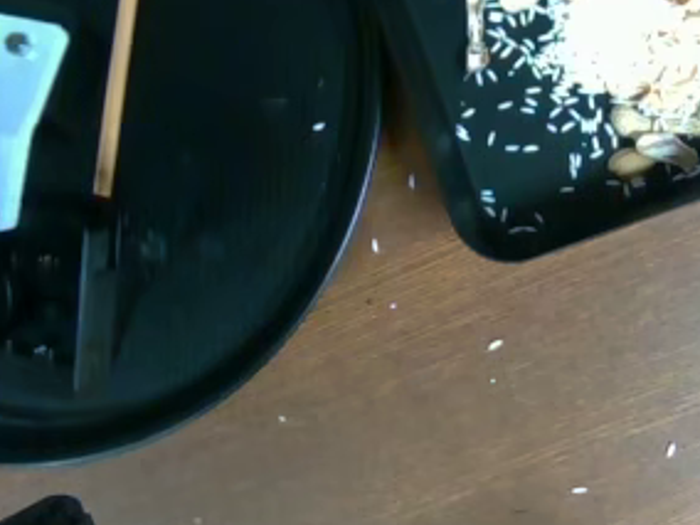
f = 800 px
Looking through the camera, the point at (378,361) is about 376mm away.
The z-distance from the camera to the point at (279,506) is 393mm.
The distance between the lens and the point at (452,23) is 354mm.
